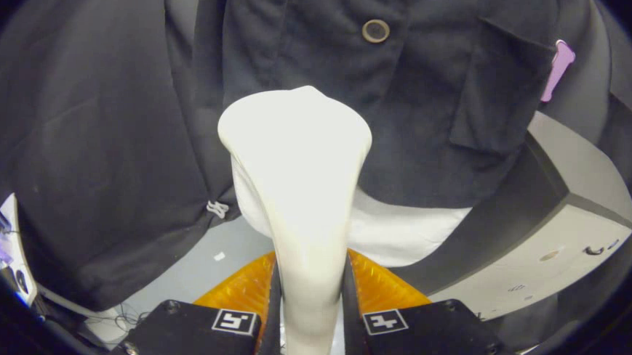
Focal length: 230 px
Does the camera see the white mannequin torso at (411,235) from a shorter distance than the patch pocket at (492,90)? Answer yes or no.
no
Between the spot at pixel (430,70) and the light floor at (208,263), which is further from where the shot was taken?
the light floor at (208,263)
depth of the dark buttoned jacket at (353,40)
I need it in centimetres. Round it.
about 16 cm
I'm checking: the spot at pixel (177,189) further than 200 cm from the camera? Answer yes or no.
no
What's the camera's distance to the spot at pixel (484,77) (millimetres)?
about 138 mm
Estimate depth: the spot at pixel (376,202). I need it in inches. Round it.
about 10 in
